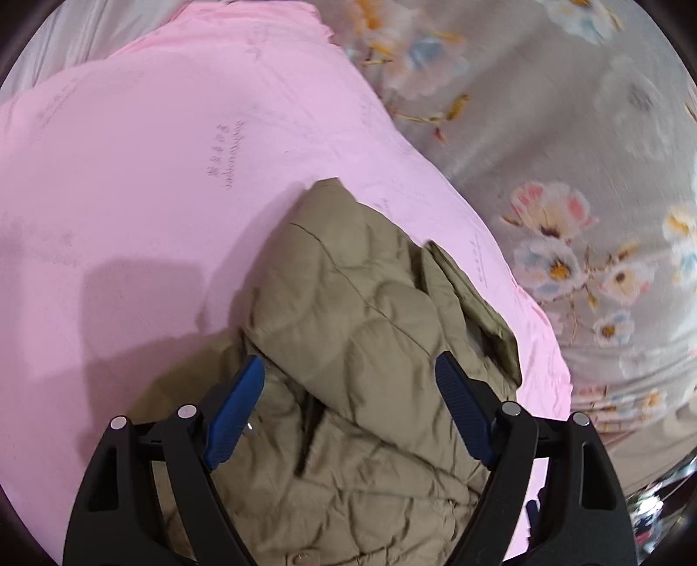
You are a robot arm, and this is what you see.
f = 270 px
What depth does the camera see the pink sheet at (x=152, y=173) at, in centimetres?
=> I'd say 15.0 centimetres.
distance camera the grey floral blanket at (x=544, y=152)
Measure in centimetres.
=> About 37.8 centimetres.
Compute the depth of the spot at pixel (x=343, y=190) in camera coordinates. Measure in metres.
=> Somewhere near 0.231 metres.
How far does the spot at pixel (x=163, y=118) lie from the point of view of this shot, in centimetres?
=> That's 16.7 centimetres.
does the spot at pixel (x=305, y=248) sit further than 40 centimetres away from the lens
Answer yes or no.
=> No
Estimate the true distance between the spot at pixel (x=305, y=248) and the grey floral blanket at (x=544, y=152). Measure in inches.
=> They're about 20.5 inches apart.
